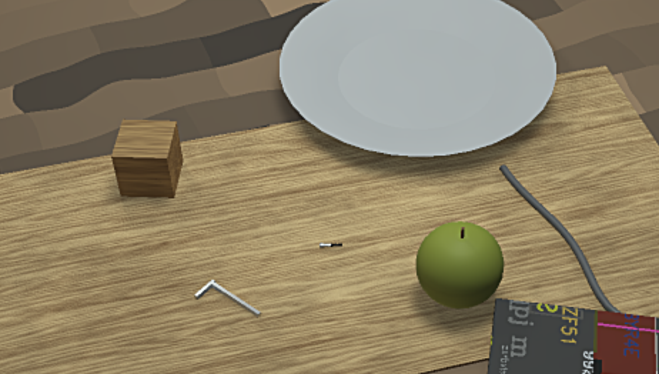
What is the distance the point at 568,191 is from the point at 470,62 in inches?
7.30

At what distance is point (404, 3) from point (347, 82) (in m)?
0.123

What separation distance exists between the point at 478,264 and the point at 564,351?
3.45 inches

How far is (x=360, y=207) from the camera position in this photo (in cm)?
92.8

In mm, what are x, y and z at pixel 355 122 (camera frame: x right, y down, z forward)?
(24, -58, 992)

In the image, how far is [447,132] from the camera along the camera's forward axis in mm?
981

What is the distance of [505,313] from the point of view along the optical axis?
818 mm

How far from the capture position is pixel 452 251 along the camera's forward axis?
2.659ft

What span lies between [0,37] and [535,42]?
1.715 ft

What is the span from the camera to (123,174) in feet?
3.043

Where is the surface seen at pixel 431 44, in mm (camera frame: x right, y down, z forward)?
(98, -137, 1076)

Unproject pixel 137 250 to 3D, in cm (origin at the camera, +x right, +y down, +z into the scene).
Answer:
(-15.5, 5.1, 90.1)

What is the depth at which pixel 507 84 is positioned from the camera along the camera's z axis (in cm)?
102.5

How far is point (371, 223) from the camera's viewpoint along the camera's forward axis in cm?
91.5

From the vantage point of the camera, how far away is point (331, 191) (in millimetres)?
943

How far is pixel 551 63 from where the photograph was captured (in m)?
1.024
